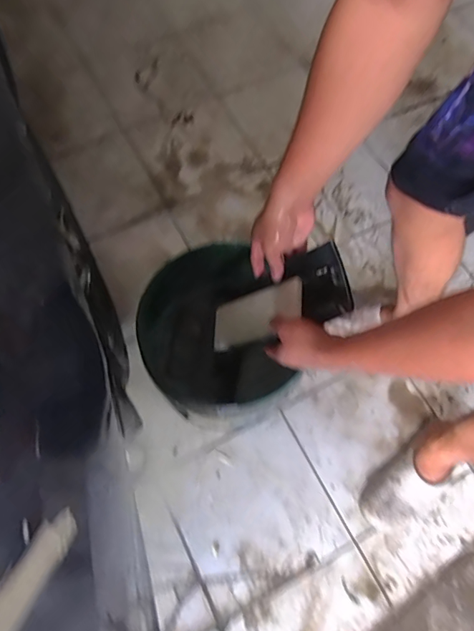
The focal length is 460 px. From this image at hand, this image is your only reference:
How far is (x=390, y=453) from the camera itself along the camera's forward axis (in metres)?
0.98

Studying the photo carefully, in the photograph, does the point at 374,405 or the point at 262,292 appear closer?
the point at 262,292

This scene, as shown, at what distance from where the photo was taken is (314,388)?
1037mm

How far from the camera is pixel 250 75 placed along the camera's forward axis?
1461mm

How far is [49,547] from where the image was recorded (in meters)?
0.27

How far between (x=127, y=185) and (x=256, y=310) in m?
0.71

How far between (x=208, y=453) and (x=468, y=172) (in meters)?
0.71

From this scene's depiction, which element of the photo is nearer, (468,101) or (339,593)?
(468,101)

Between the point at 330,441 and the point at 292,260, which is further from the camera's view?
the point at 330,441

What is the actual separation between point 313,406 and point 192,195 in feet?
2.10

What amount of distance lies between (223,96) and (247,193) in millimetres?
403

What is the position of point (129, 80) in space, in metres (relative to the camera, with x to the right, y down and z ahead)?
(-0.339, -0.744, 1.448)

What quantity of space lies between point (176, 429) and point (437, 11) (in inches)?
33.20

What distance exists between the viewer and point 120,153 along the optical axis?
136.6 centimetres

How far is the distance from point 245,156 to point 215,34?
1.760 ft

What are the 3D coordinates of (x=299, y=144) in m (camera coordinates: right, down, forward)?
(0.070, -0.191, 0.512)

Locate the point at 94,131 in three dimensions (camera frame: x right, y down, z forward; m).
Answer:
(-0.417, -0.541, 1.341)

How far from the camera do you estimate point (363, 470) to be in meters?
0.97

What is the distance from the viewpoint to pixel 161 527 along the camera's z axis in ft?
3.01

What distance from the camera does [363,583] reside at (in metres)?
0.89

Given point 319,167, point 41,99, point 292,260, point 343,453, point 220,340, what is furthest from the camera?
point 41,99

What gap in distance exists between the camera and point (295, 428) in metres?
1.01

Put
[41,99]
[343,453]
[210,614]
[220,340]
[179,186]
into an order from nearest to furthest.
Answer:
[220,340], [210,614], [343,453], [179,186], [41,99]
